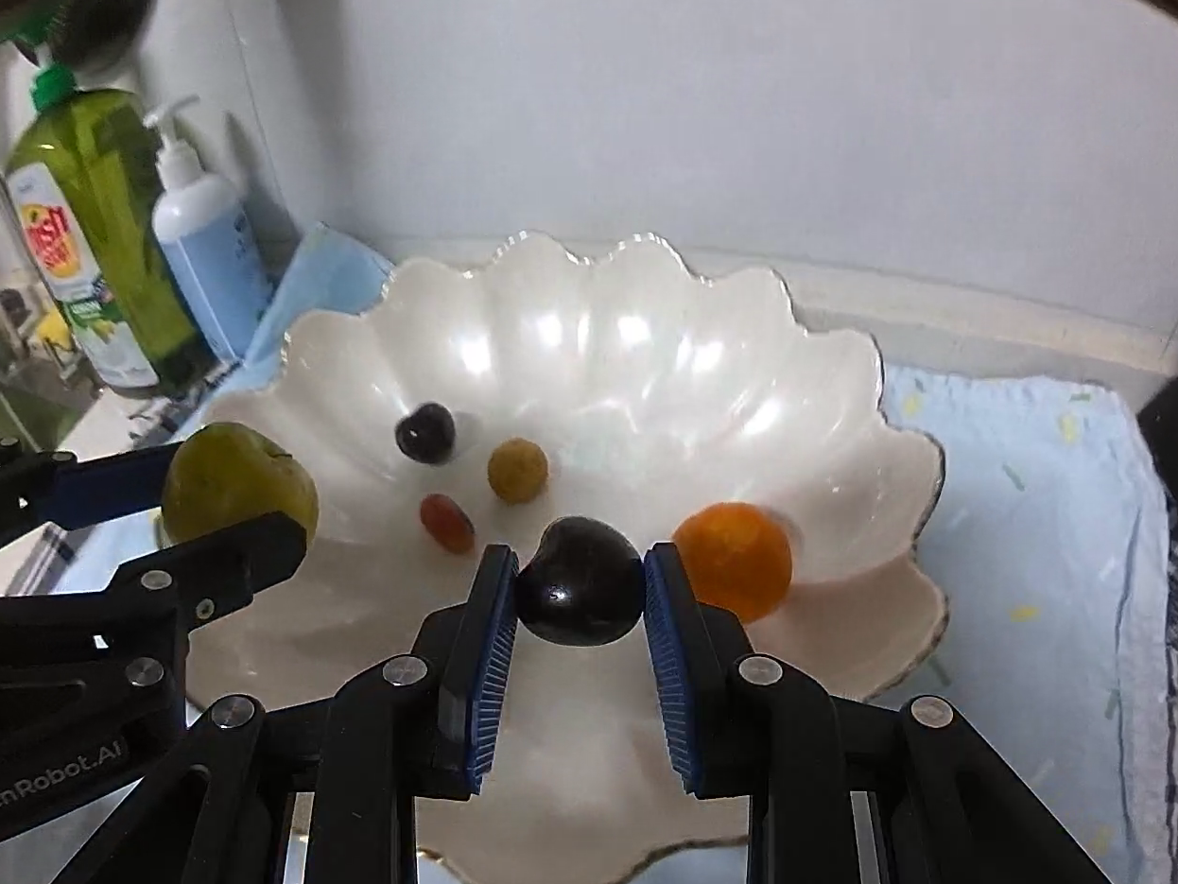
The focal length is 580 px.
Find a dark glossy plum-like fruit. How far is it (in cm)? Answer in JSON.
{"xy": [580, 590], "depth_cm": 11.0}
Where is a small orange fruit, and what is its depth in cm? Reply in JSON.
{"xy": [737, 556], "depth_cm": 18.3}
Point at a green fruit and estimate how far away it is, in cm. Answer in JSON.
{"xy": [228, 476], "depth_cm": 13.4}
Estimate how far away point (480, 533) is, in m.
0.24
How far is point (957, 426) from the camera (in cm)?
25.4
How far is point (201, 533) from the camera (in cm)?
12.8
